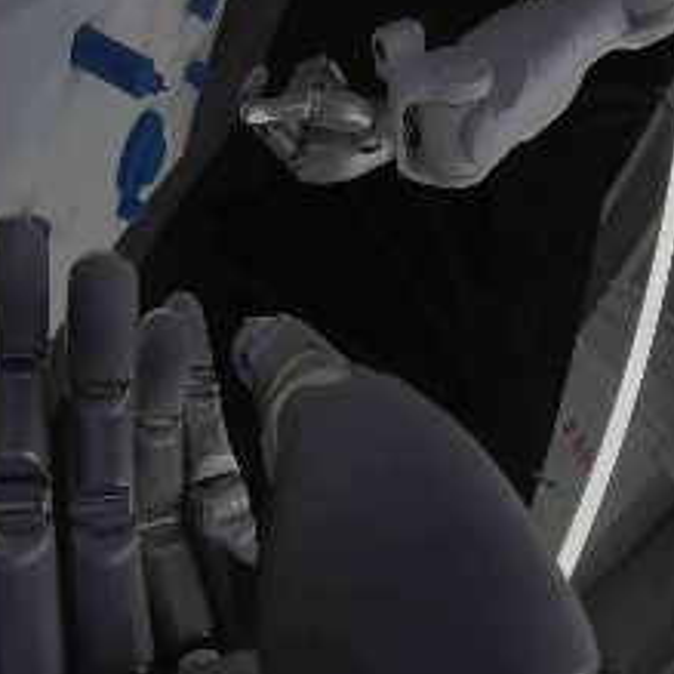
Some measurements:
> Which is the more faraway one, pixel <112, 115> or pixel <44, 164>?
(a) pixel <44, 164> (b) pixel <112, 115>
(b)
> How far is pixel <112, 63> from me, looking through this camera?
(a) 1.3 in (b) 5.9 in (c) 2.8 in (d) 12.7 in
(b)
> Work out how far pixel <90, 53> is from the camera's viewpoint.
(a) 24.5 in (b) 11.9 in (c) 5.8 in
(c)
